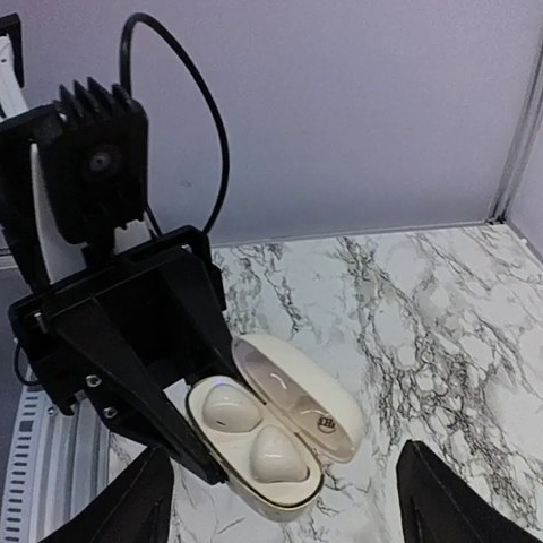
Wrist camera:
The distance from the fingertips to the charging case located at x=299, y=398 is 2.3cm.
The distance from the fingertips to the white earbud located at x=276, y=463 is 0.5cm.
